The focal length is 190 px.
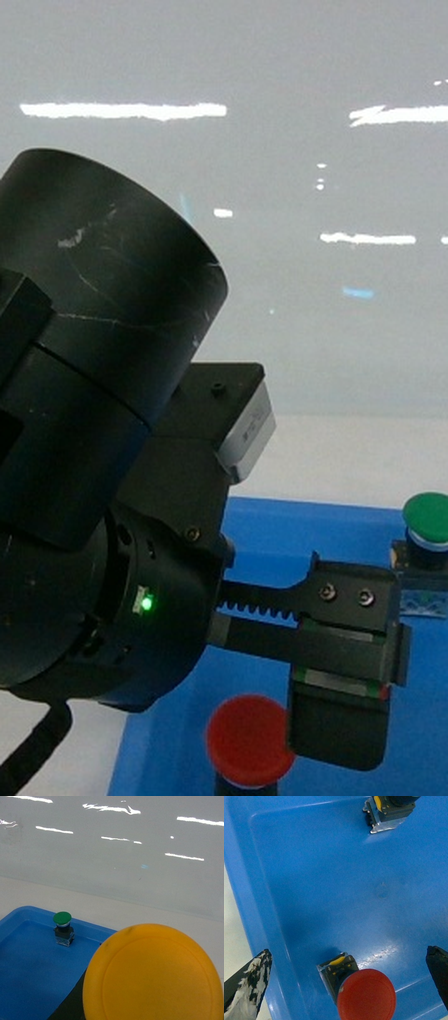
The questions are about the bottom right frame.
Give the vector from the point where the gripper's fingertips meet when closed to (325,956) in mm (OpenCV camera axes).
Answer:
(-19, 22, 82)

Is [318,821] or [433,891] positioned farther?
[433,891]

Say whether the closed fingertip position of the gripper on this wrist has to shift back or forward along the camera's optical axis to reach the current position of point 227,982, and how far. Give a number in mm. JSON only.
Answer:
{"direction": "back", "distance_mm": 27}

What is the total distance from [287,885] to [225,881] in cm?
5.5

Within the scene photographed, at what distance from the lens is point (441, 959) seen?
0.092 metres

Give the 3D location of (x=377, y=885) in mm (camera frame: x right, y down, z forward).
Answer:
(45, -24, 204)

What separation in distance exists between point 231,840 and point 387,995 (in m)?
0.158

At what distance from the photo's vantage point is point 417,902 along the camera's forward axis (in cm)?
21.6

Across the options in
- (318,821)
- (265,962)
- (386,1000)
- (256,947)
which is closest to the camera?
(265,962)

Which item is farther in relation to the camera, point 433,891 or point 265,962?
point 433,891

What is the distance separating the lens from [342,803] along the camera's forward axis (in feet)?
0.658

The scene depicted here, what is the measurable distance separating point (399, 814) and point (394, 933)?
0.119 m

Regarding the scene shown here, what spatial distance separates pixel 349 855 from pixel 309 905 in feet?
0.221

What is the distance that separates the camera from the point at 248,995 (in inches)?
2.97

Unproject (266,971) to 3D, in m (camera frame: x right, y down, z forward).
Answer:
(-0.034, 0.031, 0.092)

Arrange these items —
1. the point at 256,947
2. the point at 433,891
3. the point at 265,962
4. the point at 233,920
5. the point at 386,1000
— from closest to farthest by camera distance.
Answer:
the point at 265,962 → the point at 386,1000 → the point at 256,947 → the point at 233,920 → the point at 433,891

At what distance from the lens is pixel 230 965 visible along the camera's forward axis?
0.163 meters

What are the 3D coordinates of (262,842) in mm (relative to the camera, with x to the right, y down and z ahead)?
(-69, -62, 177)

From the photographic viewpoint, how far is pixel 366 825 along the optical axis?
0.676 feet

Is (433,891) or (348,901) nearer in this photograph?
(348,901)

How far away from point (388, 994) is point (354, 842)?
151 millimetres

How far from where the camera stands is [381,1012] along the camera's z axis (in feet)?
0.369

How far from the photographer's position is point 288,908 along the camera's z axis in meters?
0.177

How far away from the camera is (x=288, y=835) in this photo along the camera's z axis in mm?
184

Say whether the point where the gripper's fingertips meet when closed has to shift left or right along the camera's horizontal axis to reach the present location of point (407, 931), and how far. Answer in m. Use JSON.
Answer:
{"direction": "right", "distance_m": 0.071}

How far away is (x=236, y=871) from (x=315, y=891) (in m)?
0.072

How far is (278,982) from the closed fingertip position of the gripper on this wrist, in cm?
7.5
